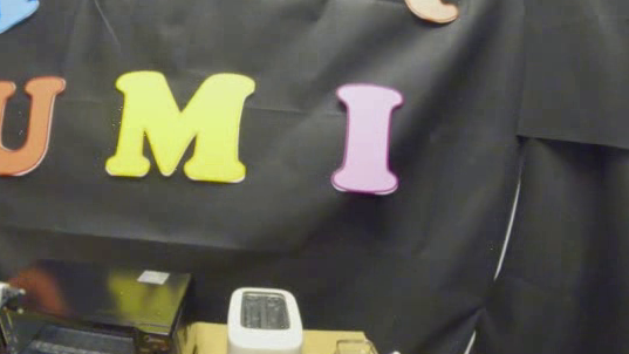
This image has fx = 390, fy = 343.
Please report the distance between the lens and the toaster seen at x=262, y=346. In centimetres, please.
51.4 centimetres
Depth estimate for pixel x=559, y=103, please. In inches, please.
32.8 inches
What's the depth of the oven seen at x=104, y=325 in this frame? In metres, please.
0.434 metres
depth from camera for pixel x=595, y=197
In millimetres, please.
684 millimetres
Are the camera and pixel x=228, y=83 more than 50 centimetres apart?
yes
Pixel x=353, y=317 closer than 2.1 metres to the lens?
yes
